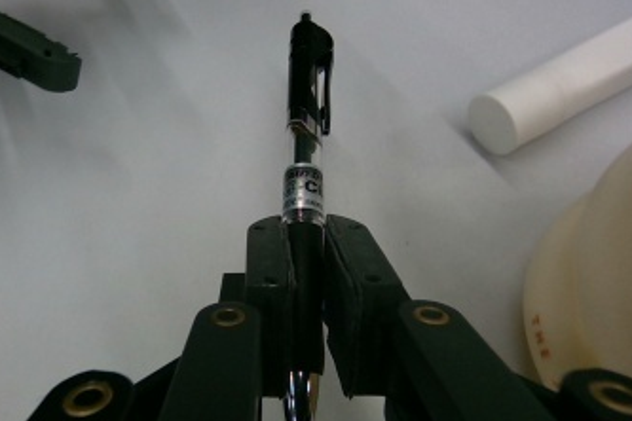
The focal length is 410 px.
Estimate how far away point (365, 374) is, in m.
0.075
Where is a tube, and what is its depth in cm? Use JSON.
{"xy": [566, 76], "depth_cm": 14.6}
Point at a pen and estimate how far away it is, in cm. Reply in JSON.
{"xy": [304, 175], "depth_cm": 9.8}
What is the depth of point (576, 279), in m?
0.100
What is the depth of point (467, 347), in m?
0.061
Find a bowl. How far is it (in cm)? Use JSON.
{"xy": [606, 281], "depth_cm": 8.7}
